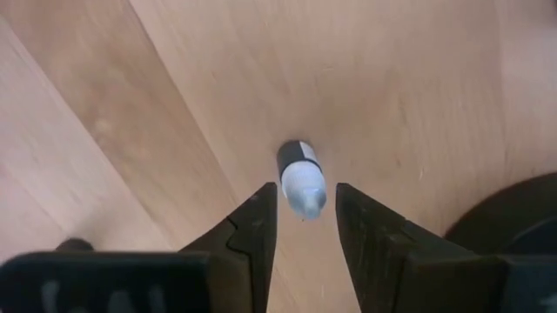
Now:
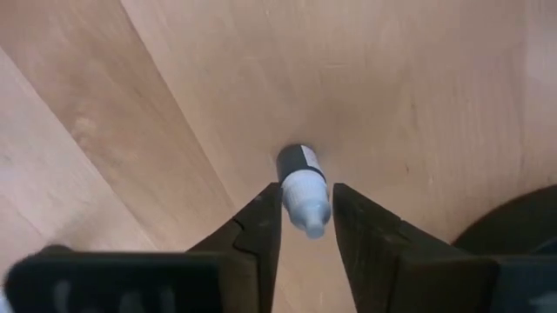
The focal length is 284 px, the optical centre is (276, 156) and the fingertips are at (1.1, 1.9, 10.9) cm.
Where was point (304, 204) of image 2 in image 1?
[301, 190]
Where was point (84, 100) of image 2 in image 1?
[104, 104]
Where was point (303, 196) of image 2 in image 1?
[300, 183]
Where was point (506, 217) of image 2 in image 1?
[494, 208]
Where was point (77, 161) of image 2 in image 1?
[96, 159]
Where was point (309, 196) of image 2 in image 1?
[306, 183]
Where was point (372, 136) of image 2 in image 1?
[364, 132]
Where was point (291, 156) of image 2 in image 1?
[291, 150]
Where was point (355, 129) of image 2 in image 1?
[349, 126]
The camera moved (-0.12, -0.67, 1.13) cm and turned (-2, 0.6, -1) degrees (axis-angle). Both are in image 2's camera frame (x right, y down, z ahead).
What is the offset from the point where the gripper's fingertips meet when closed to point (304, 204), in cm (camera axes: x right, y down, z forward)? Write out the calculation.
Match in image 1: (301, 190)
Lens distortion: small
Corrected for the turn = (301, 190) rotated by (2, -0.6, 1) degrees = (297, 180)
Parallax in y = 180 − 204 = -24 px
Pixels from centre = 180 − 156 = 24 px
Depth = (focal length × move down − pixels from centre × move ahead) / parallax = (284 × (-0.67) − 24 × 1.13) / (-24) = (-190.28 − 27.12) / (-24) = -217.4 / (-24) = 9.1 cm
Right of the camera = (x − centre x) × depth / focal length = (304 − 276) × 9.1 / 284 = 0.9 cm
Down from the camera = (y − centre y) × depth / focal length = (204 − 156) × 9.1 / 284 = 1.5 cm
From the fingertips = (right, down, depth) − fingertips = (0.9, 1.5, 9.1) − (1.1, 1.9, 10.9) = (-0.2, -0.4, -1.8) cm
Between the fingers? yes
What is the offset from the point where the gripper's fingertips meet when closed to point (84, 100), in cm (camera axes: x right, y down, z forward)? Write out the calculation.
Match in image 1: (104, 104)
Lens distortion: small
Corrected for the turn = (104, 104) rotated by (2, -0.6, 1) degrees = (100, 90)
Parallax in x = 100 − 84 = 16 px
Pixels from centre = 100 − 276 = -176 px
Depth = (focal length × move right − pixels from centre × move ahead) / parallax = (284 × (-0.12) − (-176) × 1.13) / 16 = (-34.08 − (-198.88)) / 16 = 164.8 / 16 = 10.3 cm
Right of the camera = (x − centre x) × depth / focal length = (84 − 276) × 10.3 / 284 = -7.0 cm
Down from the camera = (y − centre y) × depth / focal length = (100 − 156) × 10.3 / 284 = -2.0 cm
From the fingertips = (right, down, depth) − fingertips = (-7.0, -2.0, 10.3) − (1.1, 1.9, 10.9) = (-8.1, -3.9, -0.6) cm
Between the fingers? no
